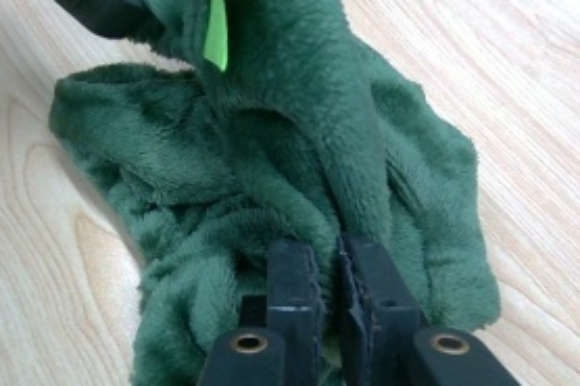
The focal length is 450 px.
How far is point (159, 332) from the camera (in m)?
0.10
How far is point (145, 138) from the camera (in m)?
0.16
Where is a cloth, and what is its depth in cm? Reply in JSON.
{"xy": [293, 145], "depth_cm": 10.3}
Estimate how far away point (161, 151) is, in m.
0.16
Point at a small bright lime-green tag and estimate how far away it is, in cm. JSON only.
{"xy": [215, 34], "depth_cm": 9.7}
